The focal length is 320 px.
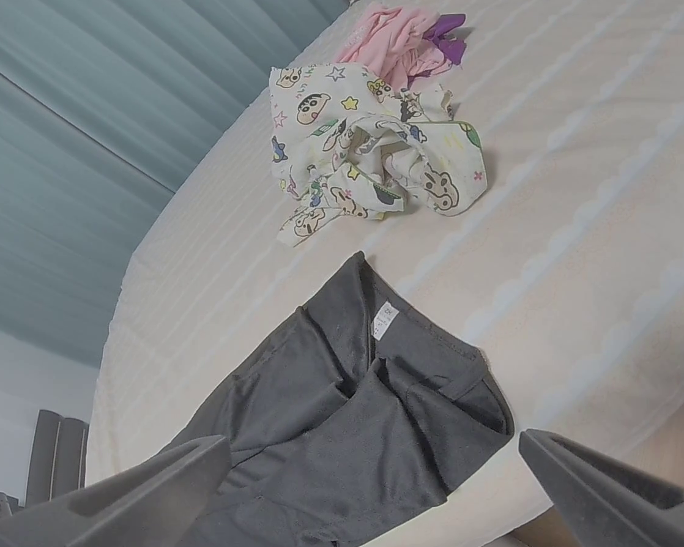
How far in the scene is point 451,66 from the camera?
40.0 centimetres

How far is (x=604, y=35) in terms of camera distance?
0.242 m

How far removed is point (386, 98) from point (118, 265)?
2.011m

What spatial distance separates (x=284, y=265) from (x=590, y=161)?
36.5cm

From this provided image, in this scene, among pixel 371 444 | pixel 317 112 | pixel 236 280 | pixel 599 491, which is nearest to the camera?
pixel 599 491

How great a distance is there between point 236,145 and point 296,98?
2.106 feet

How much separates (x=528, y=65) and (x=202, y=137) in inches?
63.11

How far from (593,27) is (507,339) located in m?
0.402

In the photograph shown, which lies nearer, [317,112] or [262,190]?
[317,112]

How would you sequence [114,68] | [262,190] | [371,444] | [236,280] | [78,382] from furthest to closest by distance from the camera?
[78,382], [114,68], [262,190], [236,280], [371,444]

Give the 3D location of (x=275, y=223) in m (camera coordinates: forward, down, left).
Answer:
(0.503, -0.081, 0.107)

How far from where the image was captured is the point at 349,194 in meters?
0.322

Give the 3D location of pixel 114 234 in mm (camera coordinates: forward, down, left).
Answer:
(1643, -233, 1343)

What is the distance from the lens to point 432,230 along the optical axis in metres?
0.290

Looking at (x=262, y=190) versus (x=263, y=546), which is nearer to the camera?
(x=263, y=546)

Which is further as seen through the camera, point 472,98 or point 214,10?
point 214,10

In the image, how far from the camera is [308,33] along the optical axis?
1.359 metres

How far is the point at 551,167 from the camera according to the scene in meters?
0.232

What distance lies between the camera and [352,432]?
219 millimetres

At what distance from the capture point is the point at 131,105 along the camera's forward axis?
1.286m

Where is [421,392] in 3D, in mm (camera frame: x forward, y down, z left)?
(199, 80, -53)

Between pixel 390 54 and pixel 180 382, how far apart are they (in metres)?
0.605

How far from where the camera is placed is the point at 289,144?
44.1 centimetres
